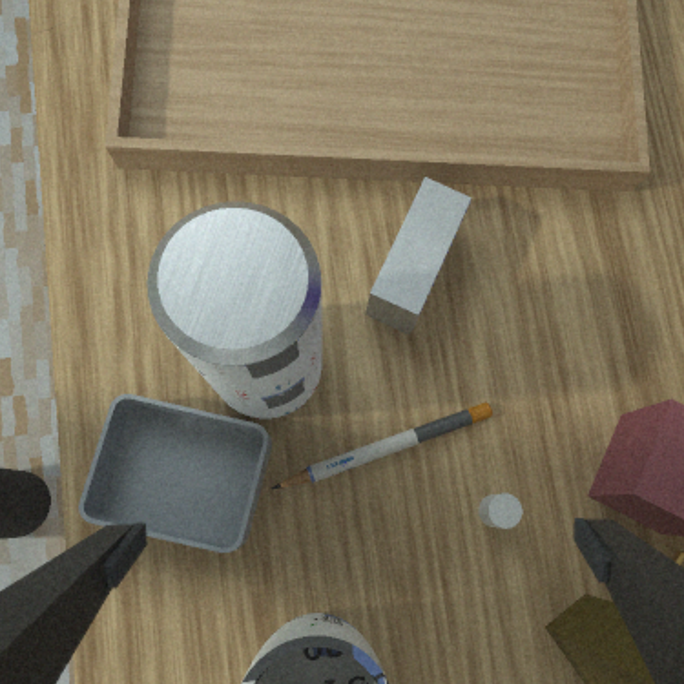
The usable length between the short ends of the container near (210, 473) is 6.7 cm.
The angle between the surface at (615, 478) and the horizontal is 90°.
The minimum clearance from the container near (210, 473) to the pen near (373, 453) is 0.5 cm.
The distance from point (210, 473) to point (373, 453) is 7.7 cm.
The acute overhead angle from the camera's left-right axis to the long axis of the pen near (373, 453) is 19°.
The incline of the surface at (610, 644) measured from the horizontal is 90°.
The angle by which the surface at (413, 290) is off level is 0°.
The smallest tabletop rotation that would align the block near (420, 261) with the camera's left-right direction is 65°.
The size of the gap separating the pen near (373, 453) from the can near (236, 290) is 2.7 cm.
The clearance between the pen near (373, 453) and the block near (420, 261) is 4.5 cm.
